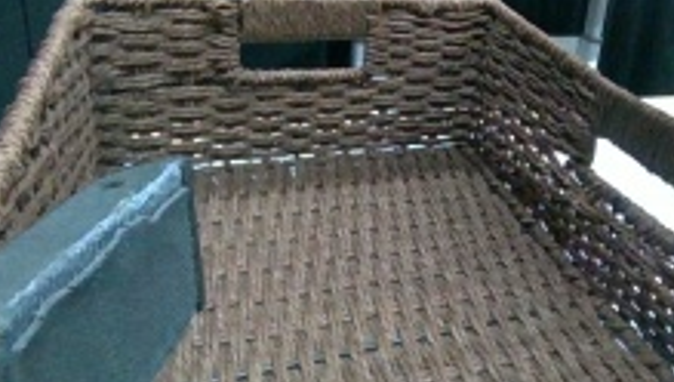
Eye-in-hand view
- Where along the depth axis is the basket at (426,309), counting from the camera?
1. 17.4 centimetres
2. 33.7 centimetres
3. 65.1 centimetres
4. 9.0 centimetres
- 2.
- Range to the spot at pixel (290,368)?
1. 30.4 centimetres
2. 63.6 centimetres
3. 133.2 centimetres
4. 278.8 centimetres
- 1.
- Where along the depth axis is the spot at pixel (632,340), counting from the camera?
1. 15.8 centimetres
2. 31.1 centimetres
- 2.
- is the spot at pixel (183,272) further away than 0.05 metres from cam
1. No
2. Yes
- 2.
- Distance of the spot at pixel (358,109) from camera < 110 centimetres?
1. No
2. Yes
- 2.
